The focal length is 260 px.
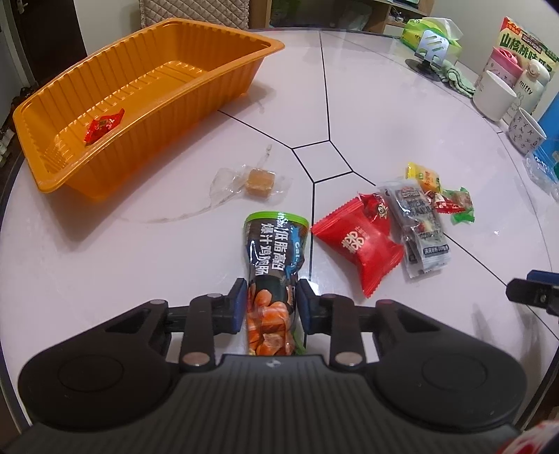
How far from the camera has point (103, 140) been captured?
14.5 cm

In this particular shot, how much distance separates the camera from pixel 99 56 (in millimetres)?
230

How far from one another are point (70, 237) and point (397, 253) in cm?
26.9

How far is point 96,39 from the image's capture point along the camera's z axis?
77.6 cm

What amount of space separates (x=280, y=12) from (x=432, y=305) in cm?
139.1

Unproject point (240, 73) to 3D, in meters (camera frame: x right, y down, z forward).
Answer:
(-0.033, -0.153, 0.239)

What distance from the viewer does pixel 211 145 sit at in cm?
24.0

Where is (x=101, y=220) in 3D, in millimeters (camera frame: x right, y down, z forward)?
(-148, 0, 189)

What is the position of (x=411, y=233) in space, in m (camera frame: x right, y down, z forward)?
(0.109, 0.010, 0.185)

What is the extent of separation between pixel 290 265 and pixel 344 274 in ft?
0.17

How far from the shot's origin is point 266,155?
239 mm

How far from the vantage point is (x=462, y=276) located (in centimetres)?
19.2

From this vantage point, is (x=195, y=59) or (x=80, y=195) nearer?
(x=80, y=195)

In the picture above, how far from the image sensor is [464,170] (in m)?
0.27

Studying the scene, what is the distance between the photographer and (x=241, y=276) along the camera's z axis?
179mm

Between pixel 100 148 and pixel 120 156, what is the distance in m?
0.04

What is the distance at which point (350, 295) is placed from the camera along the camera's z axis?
0.18 metres

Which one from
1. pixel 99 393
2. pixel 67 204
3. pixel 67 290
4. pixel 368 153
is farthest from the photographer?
pixel 368 153

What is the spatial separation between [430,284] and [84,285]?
282 mm

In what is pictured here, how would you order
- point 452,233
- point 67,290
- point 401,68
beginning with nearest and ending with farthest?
point 67,290 < point 452,233 < point 401,68

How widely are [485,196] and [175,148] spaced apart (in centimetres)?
36.9

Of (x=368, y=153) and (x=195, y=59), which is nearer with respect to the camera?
(x=368, y=153)

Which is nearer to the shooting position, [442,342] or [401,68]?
[442,342]
